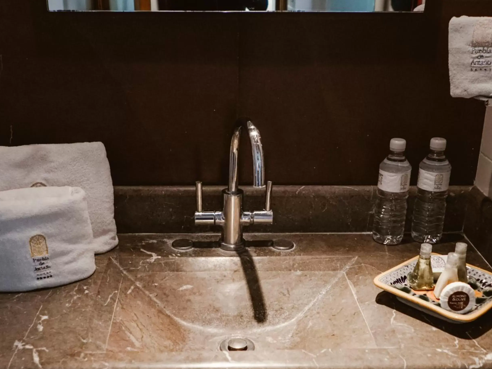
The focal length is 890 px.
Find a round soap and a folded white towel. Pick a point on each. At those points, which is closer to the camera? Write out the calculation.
Round soap: at (457, 297), depth: about 139.8 cm
Folded white towel: at (49, 173), depth: about 158.2 cm
Compare the depths: 139.8 < 158.2
Closer: round soap
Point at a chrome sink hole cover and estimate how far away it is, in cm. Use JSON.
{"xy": [236, 344], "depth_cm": 147.2}
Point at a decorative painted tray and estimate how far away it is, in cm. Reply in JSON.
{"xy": [429, 302], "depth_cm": 142.4}
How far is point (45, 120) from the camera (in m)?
1.637
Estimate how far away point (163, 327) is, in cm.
148.7
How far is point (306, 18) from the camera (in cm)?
158.4
